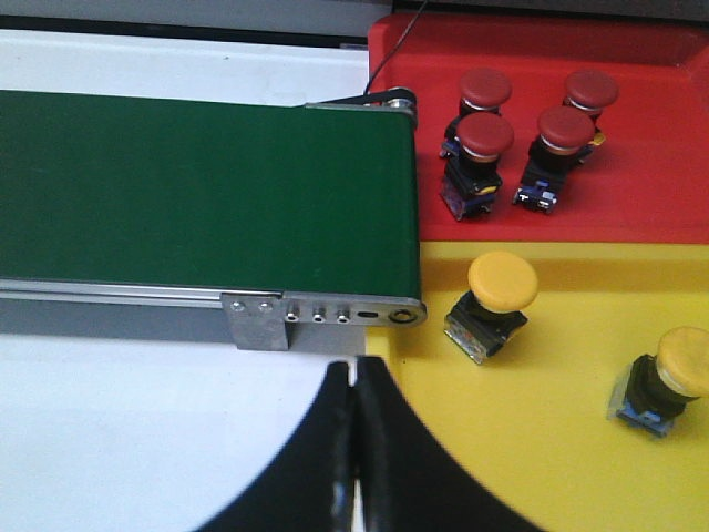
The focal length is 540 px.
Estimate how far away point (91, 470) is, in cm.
31.0
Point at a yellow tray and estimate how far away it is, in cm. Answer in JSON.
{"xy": [521, 418], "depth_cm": 33.0}
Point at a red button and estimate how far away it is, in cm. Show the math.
Pixel: (485, 88)
Edge pixels: (460, 88), (511, 88)
Span in the image = 511 - 460 = 51 px
True span ≈ 3.6 cm
Distance = focal length * true span / span in the image = 540 * 3.6 / 51 = 38.1 cm
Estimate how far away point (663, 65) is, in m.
0.530
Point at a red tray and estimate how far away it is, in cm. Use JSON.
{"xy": [640, 191], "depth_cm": 43.9}
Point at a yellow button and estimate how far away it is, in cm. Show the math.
Pixel: (503, 282)
Edge pixels: (469, 282), (537, 282)
Span in the image = 537 - 469 = 68 px
True span ≈ 3.7 cm
Distance = focal length * true span / span in the image = 540 * 3.7 / 68 = 29.4 cm
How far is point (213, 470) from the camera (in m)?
0.312
